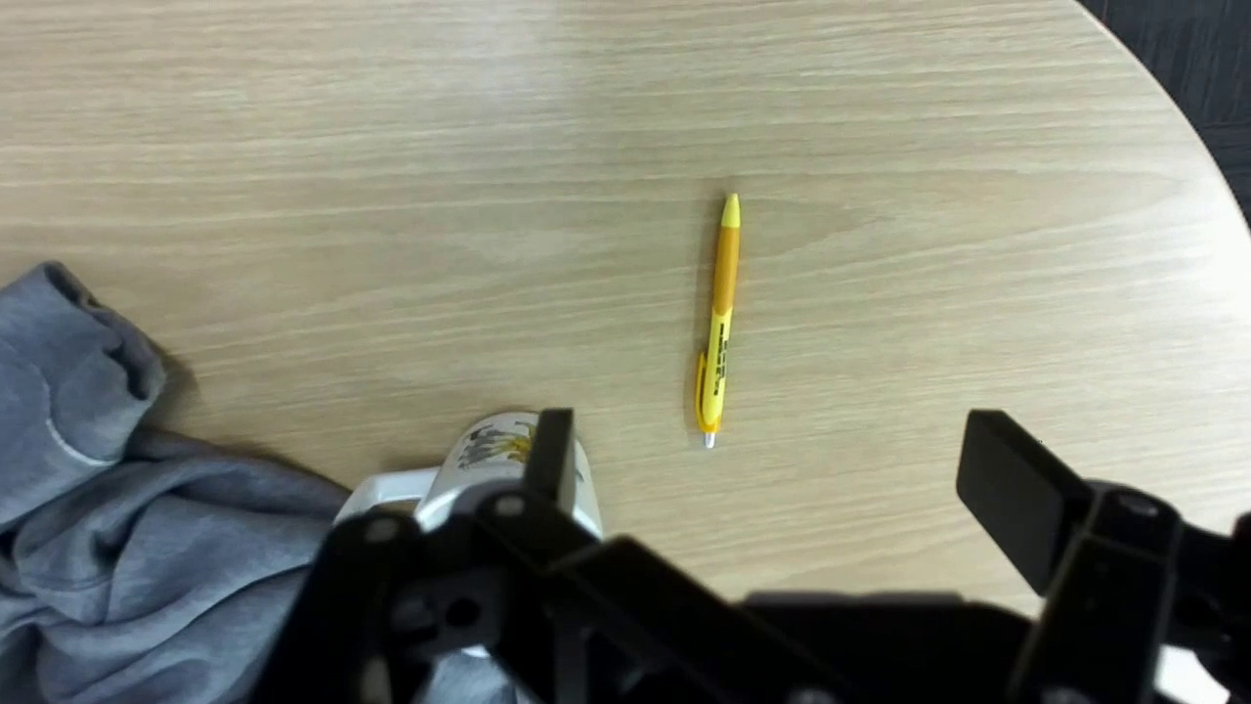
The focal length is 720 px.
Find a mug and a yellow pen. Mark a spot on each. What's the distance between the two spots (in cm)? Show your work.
Mug: pixel (498, 441), depth ~ 33.9 cm
Yellow pen: pixel (722, 317), depth ~ 36.1 cm
Difference across the image ~ 12.4 cm
Depth difference = 36.1 - 33.9 = 2.2 cm
Straight-line distance = sqrt(difference across the image**2 + depth difference**2) = sqrt(12.4**2 + 2.2**2) = 12.6 cm
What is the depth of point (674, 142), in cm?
33.7
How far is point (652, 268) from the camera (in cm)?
36.0
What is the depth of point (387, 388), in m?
0.37
